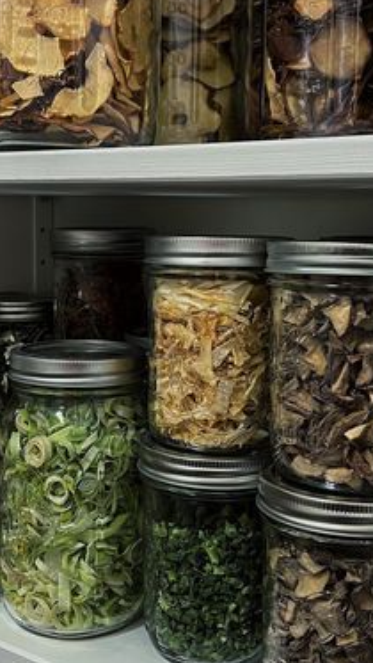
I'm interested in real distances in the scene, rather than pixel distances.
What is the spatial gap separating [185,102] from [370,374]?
0.99ft

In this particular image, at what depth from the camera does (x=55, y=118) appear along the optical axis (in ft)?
2.15

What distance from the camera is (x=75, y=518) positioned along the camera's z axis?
0.74 metres

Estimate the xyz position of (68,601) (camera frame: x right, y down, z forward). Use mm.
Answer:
(-97, 220, 746)

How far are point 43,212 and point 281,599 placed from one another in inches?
26.2

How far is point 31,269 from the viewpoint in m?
1.17

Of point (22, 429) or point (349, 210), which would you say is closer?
point (22, 429)

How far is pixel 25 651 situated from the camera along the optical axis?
0.74 m

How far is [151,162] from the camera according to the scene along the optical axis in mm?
610

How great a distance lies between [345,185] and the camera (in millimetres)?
691

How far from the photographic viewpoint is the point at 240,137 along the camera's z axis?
0.79 m

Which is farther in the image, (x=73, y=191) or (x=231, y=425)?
(x=73, y=191)

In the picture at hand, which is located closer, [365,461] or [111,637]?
[365,461]

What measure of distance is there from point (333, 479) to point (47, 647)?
0.95 ft

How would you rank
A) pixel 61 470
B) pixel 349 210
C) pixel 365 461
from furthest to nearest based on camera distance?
pixel 349 210, pixel 61 470, pixel 365 461

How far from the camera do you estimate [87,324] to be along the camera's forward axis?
3.11 feet

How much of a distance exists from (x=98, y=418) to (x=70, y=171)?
0.71 ft

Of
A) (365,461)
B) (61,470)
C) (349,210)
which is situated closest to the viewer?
(365,461)

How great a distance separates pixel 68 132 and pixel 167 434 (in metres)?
0.25

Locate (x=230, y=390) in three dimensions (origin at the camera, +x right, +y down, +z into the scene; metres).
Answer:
(0.03, 0.04, 0.68)

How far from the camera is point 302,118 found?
652 mm

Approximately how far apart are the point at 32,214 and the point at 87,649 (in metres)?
0.60

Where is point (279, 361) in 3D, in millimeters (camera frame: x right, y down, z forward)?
(66, 21, 643)
